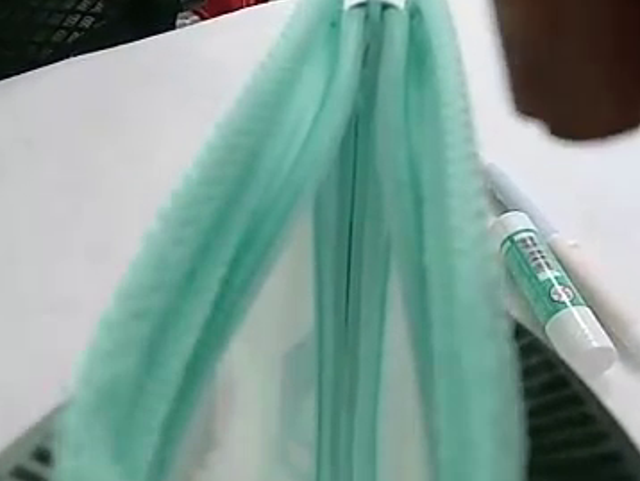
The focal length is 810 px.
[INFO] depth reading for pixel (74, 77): 45 cm
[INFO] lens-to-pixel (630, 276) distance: 39 cm
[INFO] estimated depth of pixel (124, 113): 42 cm
